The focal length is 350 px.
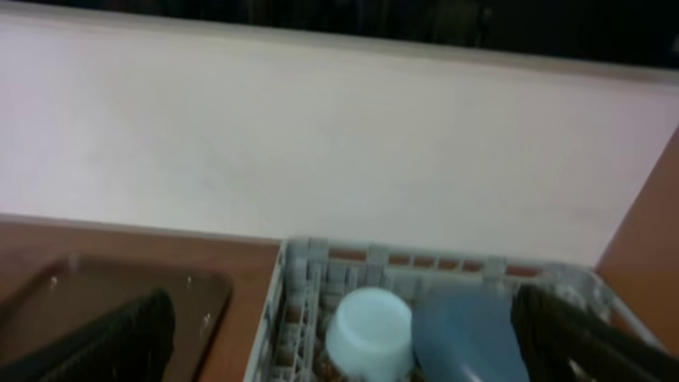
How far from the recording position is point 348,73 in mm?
530

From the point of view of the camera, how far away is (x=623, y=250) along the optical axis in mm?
635

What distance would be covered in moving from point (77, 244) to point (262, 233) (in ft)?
1.071

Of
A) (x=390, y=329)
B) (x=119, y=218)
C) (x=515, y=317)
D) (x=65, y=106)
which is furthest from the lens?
(x=119, y=218)

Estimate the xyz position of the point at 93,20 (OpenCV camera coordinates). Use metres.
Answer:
(-0.361, -0.252, 0.508)

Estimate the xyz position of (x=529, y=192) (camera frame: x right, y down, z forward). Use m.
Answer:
(0.351, 0.006, 0.620)

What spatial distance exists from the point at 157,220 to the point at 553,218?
75.6cm

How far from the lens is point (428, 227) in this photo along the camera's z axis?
65.9 cm

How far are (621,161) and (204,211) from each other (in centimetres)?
75.1

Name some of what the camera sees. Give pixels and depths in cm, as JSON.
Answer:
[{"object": "bowl", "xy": [369, 334], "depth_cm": 39.7}, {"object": "pale wall", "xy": [317, 138], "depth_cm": 57.9}, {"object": "plate", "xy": [466, 340], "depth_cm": 37.2}]

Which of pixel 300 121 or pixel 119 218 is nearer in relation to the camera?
pixel 300 121

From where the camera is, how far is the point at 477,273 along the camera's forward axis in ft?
1.765

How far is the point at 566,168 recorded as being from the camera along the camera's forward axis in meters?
0.596

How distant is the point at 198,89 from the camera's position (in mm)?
544

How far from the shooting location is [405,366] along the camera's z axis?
0.400 m

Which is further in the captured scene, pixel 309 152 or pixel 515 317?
pixel 309 152

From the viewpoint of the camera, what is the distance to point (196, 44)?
20.26 inches

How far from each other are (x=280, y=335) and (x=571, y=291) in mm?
460
